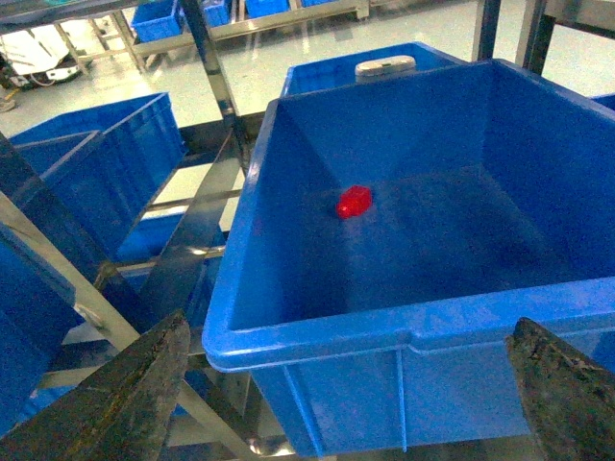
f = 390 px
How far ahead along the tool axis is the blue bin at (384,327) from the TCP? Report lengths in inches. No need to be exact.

It's 3 inches.

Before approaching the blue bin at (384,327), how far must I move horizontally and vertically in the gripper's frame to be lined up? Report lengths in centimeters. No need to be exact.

The sideways and vertical offset from the gripper's axis to the blue bin at (384,327) is 3 centimeters to the right and 7 centimeters down.

